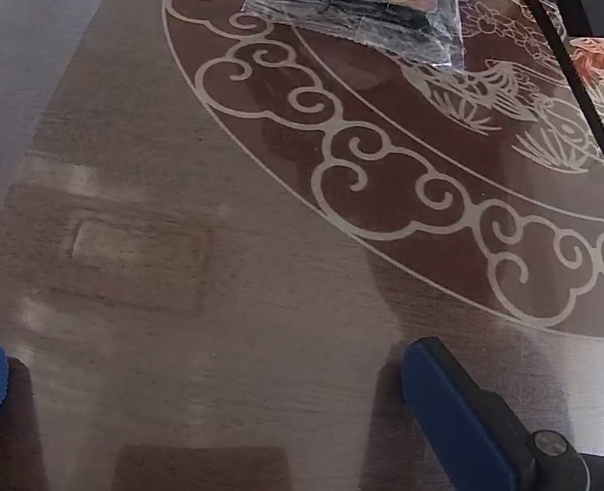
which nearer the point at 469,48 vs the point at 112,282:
The point at 112,282
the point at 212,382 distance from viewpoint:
11.3 cm
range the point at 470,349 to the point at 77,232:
12.0 cm
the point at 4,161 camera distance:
13.2 cm
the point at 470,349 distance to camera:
13.0 cm
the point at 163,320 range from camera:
11.9 cm
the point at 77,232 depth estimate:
12.6 cm
